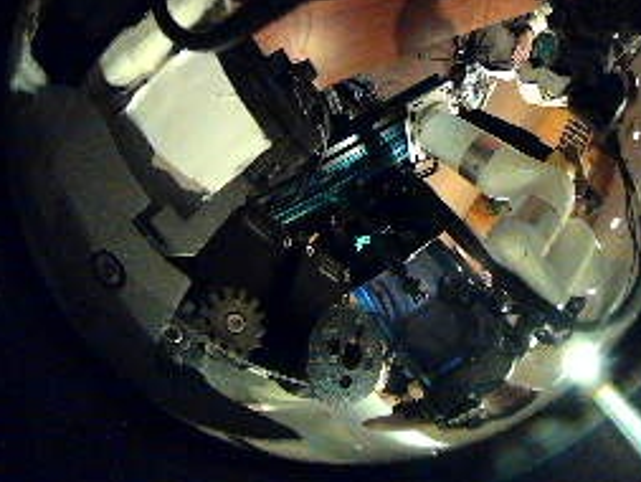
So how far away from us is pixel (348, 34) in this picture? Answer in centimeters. It's about 10.6 cm away.
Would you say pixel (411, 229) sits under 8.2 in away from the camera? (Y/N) N
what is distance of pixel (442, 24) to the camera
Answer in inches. Roughly 3.8 in.
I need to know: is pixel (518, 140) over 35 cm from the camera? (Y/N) Y
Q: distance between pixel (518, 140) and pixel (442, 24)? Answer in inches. My estimate is 59.0 in.
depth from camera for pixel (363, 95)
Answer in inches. About 10.2 in.
